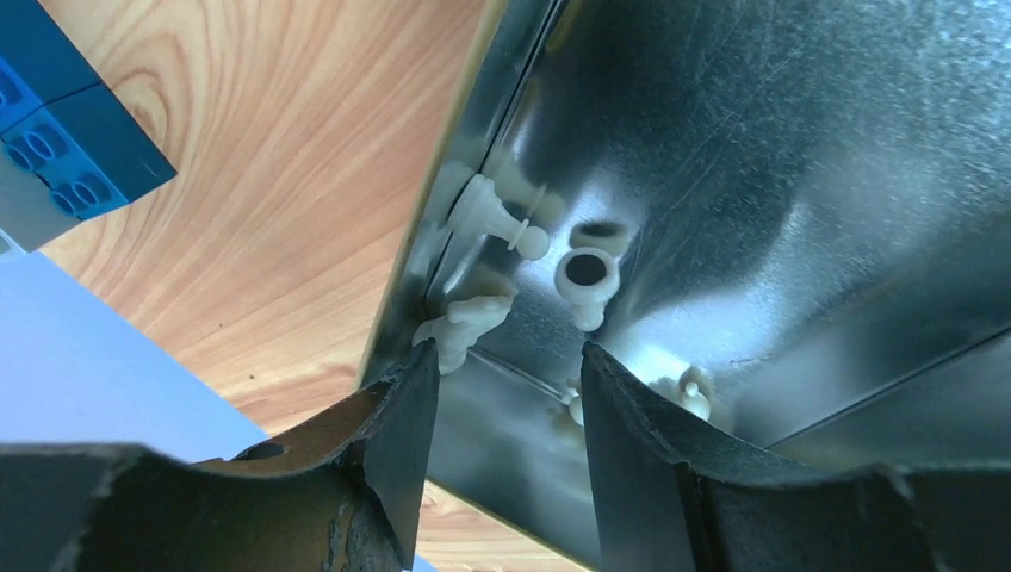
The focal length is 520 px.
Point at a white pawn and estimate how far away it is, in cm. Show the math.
Position in the image: (478, 217)
Edge pixels: (459, 198), (549, 243)
Apparent span = √((549 - 459)² + (243 - 198)²) = 101 px
True span ≈ 2.7 cm
Depth = focal length · true span / apparent span = 520 · 2.7 / 101 = 13.9 cm
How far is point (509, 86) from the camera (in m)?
0.12
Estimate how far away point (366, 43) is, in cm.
11.8
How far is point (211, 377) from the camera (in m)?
0.27
